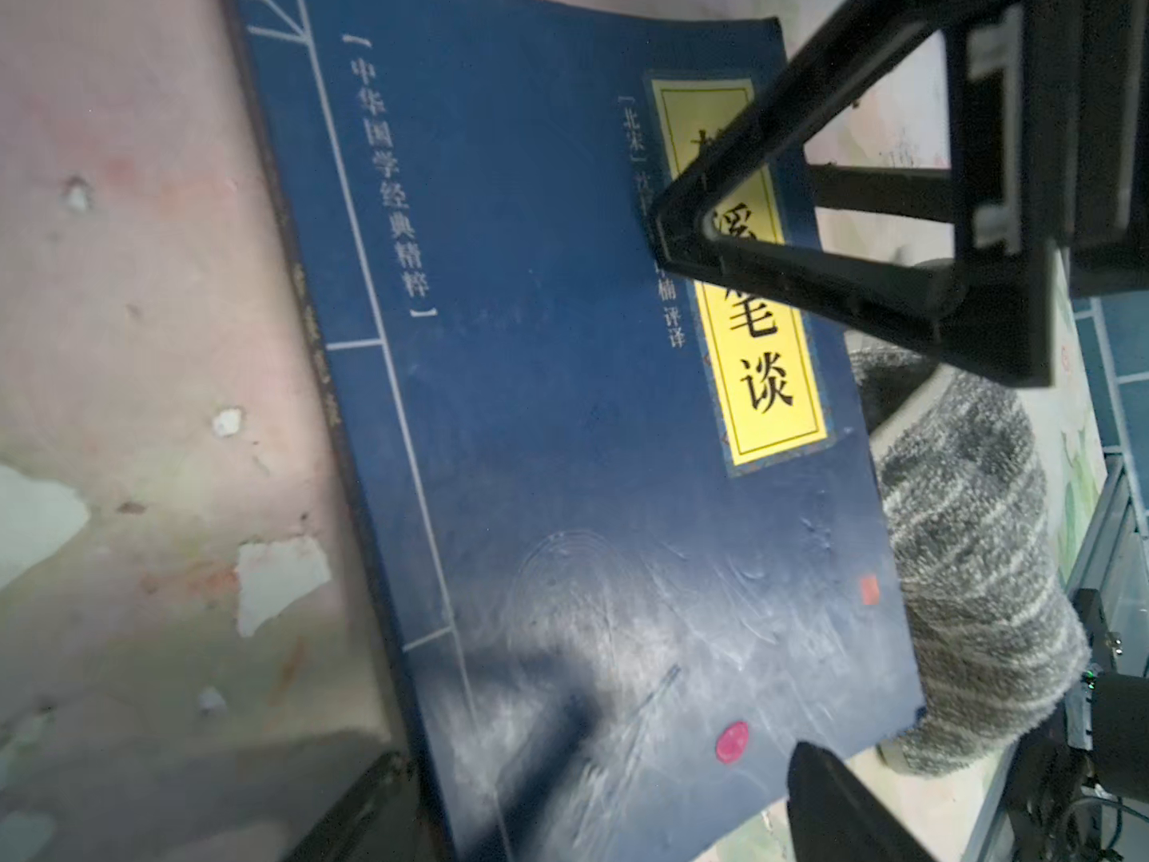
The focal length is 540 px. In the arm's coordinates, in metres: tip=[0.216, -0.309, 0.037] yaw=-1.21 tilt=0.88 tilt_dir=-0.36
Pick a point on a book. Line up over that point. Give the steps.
Book: at (601, 479)
Where the gripper would land: (564, 737)
Offset right in the image ≈ 0.008 m
Offset up in the image ≈ 0.047 m
Image right, in the arm's axes = (cos(yaw), sin(yaw)) = (cos(-1.21), sin(-1.21)) = (0.353, -0.936)
Image up, in the arm's axes = (-sin(yaw), cos(yaw)) = (0.936, 0.353)
Move = offset right × image right + offset up × image up = 0.008 × (0.353, -0.936) + 0.047 × (0.936, 0.353) = (0.047, 0.009) m
Goal = tip + move = (0.216, -0.309) + (0.047, 0.009) = (0.263, -0.300) m
Length of the move = √(0.047² + 0.009²) = 0.048 m
Already lined up (within 0.02 m)? 0.048 ≥ 0.02, so no
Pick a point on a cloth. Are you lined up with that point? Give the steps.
Cloth: at (965, 538)
Where the gripper would land: (564, 737)
Offset right in the image ≈ 0.129 m
Offset up in the image ≈ 0.035 m
Image right, in the arm's axes = (cos(yaw), sin(yaw)) = (cos(-1.21), sin(-1.21)) = (0.353, -0.936)
Image up, in the arm's axes = (-sin(yaw), cos(yaw)) = (0.936, 0.353)
Move = offset right × image right + offset up × image up = 0.129 × (0.353, -0.936) + 0.035 × (0.936, 0.353) = (0.078, -0.108) m
Goal = tip + move = (0.216, -0.309) + (0.078, -0.108) = (0.294, -0.417) m
Length of the move = √(0.078² + (-0.108)²) = 0.133 m
Lined up (within 0.02 m)? 0.133 ≥ 0.02, so no
